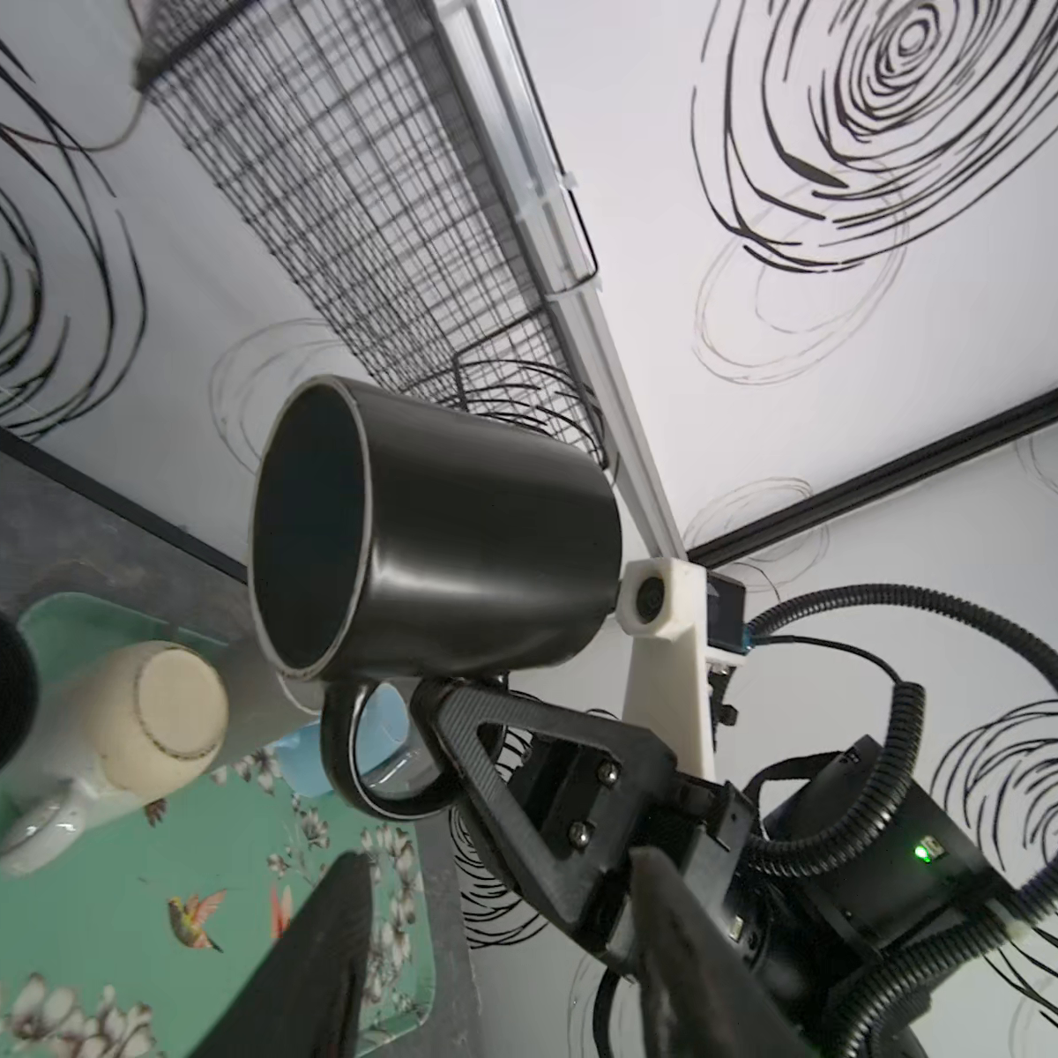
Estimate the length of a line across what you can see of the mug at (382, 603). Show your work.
Physical span ≈ 10.8 cm
Endpoints: (249, 565), (572, 658)
Apparent span = sqrt((572 - 249)^2 + (658 - 565)^2) = 336 px
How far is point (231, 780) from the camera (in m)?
0.492
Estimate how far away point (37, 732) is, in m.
0.339
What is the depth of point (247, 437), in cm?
53.4
